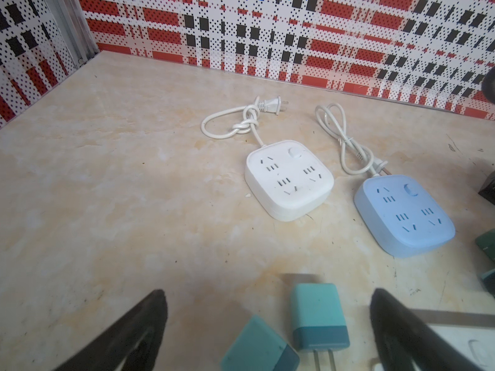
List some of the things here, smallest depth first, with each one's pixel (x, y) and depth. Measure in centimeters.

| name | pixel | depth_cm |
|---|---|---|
| green plug adapter | [258, 347] | 15.2 |
| green plug adapter | [318, 321] | 17.0 |
| white power strip | [288, 181] | 25.5 |

